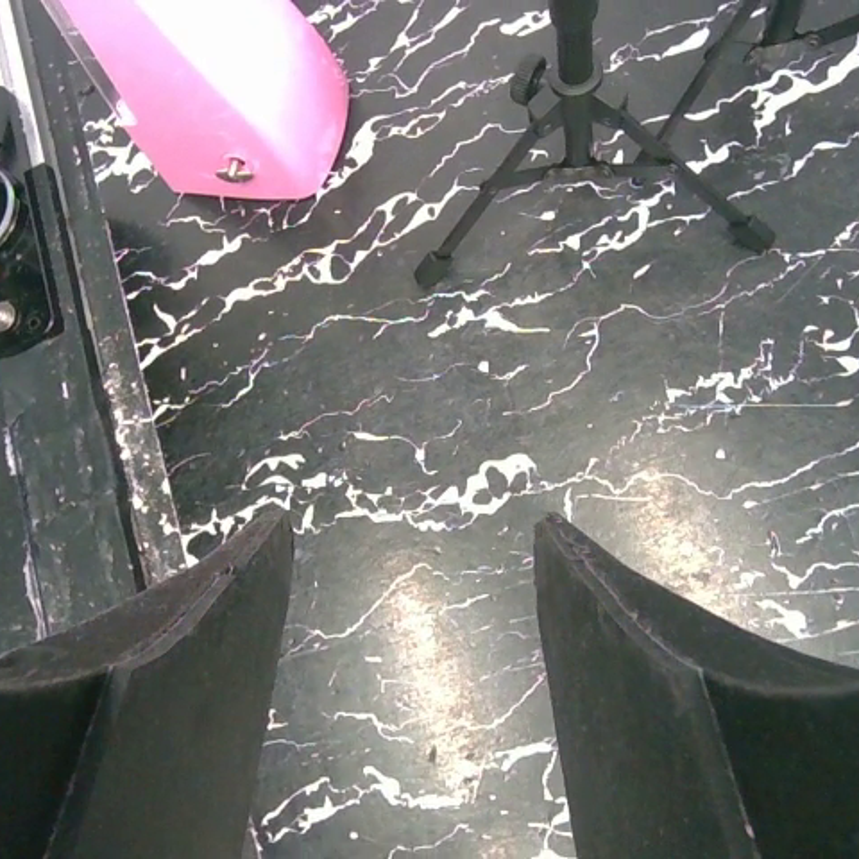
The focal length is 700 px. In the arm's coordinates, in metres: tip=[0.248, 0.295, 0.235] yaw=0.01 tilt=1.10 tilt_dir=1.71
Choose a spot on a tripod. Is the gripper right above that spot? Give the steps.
Tripod: at (566, 106)
Where the gripper would land: (514, 567)
Gap right in the picture ~ 0.037 m
Gap up in the picture ~ 0.196 m
Picture right, in the arm's axes = (cos(yaw), sin(yaw)) = (cos(0.01), sin(0.01)) = (1.000, 0.010)
Picture up, in the arm's axes = (-sin(yaw), cos(yaw)) = (-0.010, 1.000)
Move = gap right * picture right + gap up * picture up = 0.037 * (1.000, 0.010) + 0.196 * (-0.010, 1.000) = (0.035, 0.196) m
Target = tip + move = (0.248, 0.295) + (0.035, 0.196) = (0.283, 0.491) m
Distance to move = sqrt(0.035**2 + 0.196**2) = 0.199 m
Lined up (within 0.02 m)? 0.199 >= 0.02, so no
